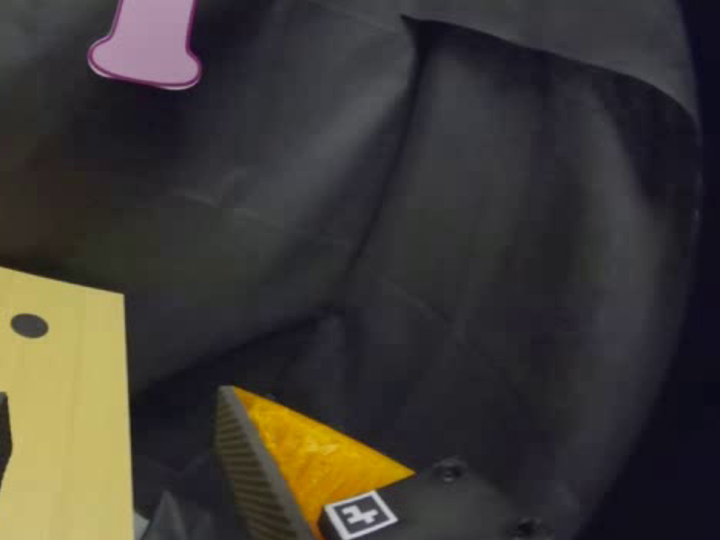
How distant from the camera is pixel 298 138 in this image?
75.2cm

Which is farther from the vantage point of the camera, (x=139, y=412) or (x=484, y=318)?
(x=139, y=412)

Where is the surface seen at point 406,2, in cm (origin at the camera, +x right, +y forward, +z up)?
(13.3, 75.9, 50.8)

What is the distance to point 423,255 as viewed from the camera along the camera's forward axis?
0.809 meters

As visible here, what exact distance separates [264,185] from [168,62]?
269 mm

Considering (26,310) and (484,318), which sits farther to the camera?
(484,318)

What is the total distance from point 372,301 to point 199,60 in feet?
1.735

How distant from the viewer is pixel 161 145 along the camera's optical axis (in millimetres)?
632

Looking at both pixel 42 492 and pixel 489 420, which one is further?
pixel 489 420

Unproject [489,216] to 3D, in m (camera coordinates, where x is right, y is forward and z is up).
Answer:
(0.207, 0.737, 0.078)

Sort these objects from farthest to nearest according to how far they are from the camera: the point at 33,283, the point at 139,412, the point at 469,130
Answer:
1. the point at 139,412
2. the point at 469,130
3. the point at 33,283

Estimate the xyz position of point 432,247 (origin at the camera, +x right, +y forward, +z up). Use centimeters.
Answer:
(12.1, 79.8, 3.6)

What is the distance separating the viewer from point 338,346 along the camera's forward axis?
89.9cm

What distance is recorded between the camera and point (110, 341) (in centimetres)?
59.2

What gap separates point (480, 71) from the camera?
0.739 m

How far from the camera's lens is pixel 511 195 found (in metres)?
0.714

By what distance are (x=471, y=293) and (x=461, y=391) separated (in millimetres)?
164

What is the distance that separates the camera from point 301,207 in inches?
31.02

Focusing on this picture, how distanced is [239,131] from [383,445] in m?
0.633

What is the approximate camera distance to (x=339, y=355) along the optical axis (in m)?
0.895

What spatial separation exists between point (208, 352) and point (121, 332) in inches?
10.15

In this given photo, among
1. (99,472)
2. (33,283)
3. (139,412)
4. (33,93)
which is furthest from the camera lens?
(139,412)

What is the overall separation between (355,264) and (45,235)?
53.8 cm
